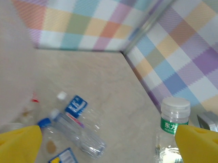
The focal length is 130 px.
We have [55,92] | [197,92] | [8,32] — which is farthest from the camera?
[197,92]

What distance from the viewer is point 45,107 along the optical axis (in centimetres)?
40.2

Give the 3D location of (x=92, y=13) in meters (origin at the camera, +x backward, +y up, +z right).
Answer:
(-0.515, 0.268, -0.056)

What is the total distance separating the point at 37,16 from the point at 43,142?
38.4 centimetres

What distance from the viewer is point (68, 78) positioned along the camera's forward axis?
50.7 centimetres

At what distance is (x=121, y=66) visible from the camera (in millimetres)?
736

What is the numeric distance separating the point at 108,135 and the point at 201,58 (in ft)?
1.682

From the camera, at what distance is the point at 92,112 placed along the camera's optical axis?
1.561 ft

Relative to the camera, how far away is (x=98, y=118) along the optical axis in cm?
47.4

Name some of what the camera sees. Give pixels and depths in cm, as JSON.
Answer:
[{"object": "blue-label bottle", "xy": [77, 104], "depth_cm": 39.1}]

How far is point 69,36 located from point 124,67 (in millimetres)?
340

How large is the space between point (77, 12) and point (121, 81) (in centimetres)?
35.5

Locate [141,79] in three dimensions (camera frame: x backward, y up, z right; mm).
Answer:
(-821, 16, 209)

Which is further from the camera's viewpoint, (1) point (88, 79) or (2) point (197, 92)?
(2) point (197, 92)

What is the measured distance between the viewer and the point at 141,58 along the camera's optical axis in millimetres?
800

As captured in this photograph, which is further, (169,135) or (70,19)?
(70,19)

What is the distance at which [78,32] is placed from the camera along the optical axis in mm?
560

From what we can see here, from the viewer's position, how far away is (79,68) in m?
0.566
